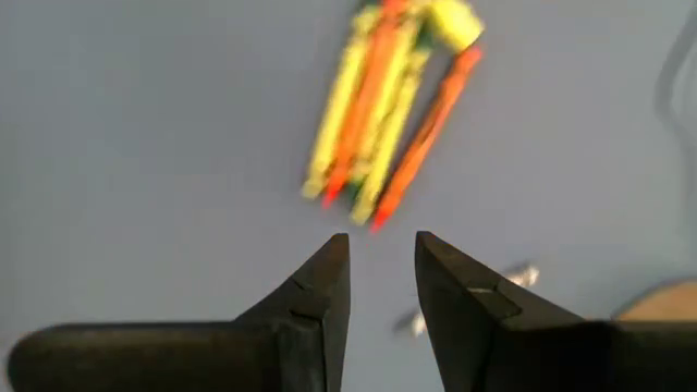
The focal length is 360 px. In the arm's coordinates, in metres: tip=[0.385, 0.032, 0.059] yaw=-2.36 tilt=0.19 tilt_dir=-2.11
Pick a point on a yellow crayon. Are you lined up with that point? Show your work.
Yellow crayon: pixel (393, 125)
Spot straight below the gripper: (346, 193)
Error right in the image ≈ 0.020 m
Error up in the image ≈ 0.032 m
Image right, in the arm's axes = (cos(yaw), sin(yaw)) = (cos(-2.36), sin(-2.36)) = (-0.710, -0.704)
Image up, in the arm's axes = (-sin(yaw), cos(yaw)) = (0.704, -0.710)
Move = error right × image right + error up × image up = 0.020 × (-0.710, -0.704) + 0.032 × (0.704, -0.710) = (0.008, -0.037) m
New position = tip + move = (0.385, 0.032) + (0.008, -0.037) = (0.393, -0.005) m
Distance to move = √(0.008² + (-0.037)²) = 0.038 m
Lined up (within 0.02 m)? 0.038 ≥ 0.02, so no
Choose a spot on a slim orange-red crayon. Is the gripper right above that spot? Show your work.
Slim orange-red crayon: pixel (468, 59)
Spot straight below the gripper: (346, 193)
Error right in the image ≈ 0.054 m
Error up in the image ≈ 0.060 m
Image right, in the arm's axes = (cos(yaw), sin(yaw)) = (cos(-2.36), sin(-2.36)) = (-0.710, -0.704)
Image up, in the arm's axes = (-sin(yaw), cos(yaw)) = (0.704, -0.710)
Move = error right × image right + error up × image up = 0.054 × (-0.710, -0.704) + 0.060 × (0.704, -0.710) = (0.004, -0.081) m
New position = tip + move = (0.385, 0.032) + (0.004, -0.081) = (0.389, -0.049) m
Distance to move = √(0.004² + (-0.081)²) = 0.081 m
Lined up (within 0.02 m)? 0.081 ≥ 0.02, so no
